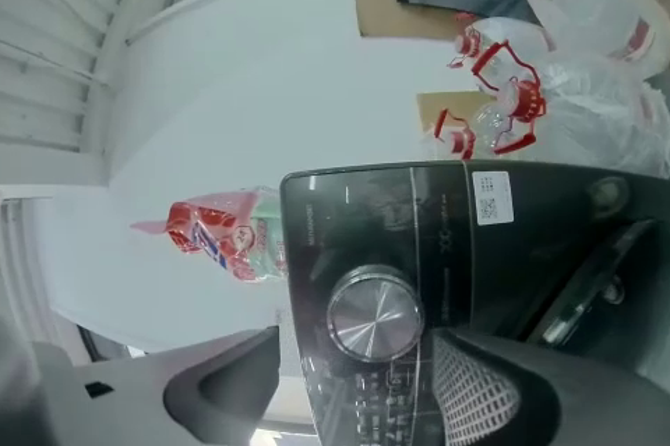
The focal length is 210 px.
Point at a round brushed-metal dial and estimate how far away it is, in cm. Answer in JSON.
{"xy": [374, 312], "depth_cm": 12.8}
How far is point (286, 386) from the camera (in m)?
1.359
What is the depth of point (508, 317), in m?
0.137
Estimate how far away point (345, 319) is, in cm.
13.0
